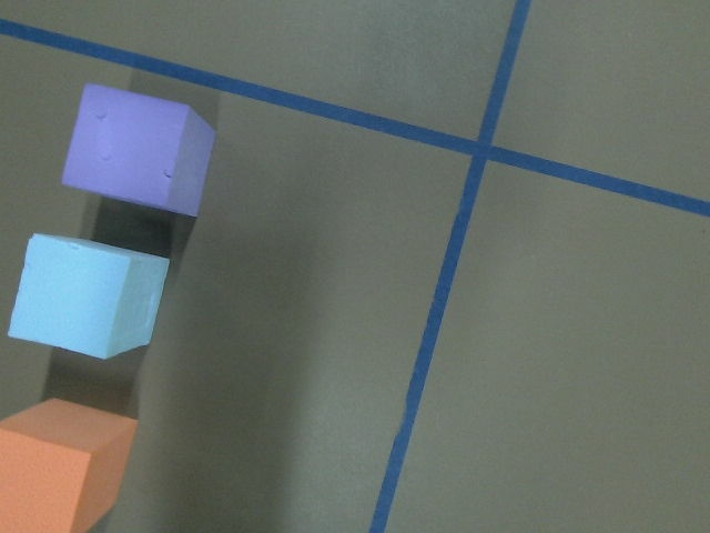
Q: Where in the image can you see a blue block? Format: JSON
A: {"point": [90, 297]}
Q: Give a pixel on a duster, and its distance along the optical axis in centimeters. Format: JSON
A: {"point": null, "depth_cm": null}
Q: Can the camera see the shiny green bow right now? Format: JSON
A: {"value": false}
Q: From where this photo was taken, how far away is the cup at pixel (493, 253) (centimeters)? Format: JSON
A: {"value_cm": null}
